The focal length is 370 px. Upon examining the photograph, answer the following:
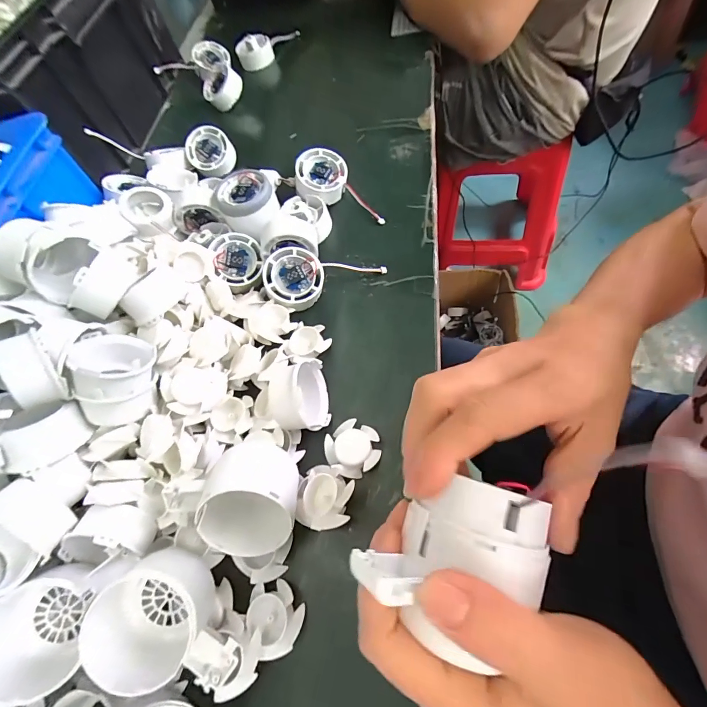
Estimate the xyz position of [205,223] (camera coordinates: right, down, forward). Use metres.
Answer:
(-0.161, -0.141, 0.405)

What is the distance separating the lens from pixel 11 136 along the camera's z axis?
381 mm

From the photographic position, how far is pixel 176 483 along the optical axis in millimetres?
242

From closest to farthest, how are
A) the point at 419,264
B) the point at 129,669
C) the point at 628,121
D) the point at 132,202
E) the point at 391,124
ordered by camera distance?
the point at 129,669
the point at 419,264
the point at 132,202
the point at 391,124
the point at 628,121

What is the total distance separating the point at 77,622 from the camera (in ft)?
0.818

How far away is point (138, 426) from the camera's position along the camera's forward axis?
11.00 inches

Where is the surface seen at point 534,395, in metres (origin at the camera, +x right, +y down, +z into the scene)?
(0.074, 0.017, 0.153)

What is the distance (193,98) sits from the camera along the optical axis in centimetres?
65.0

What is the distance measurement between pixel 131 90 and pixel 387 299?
0.489 meters

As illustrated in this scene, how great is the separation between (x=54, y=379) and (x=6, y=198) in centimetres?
23.2

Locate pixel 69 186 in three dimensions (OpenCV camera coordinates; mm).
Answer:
(-309, -181, 405)

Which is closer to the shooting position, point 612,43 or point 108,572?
point 108,572

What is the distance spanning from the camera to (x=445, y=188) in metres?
0.864

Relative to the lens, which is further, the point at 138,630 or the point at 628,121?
the point at 628,121

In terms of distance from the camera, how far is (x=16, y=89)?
0.367 metres

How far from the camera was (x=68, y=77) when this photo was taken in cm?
41.9

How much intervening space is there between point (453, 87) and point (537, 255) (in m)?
0.511

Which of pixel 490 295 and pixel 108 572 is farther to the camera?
pixel 490 295

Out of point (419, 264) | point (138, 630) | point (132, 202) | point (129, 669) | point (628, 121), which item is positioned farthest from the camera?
point (628, 121)

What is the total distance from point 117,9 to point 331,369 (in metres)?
0.557

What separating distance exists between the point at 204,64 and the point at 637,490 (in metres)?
0.790

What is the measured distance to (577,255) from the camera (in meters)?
1.310

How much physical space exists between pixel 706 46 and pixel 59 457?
2.682 meters
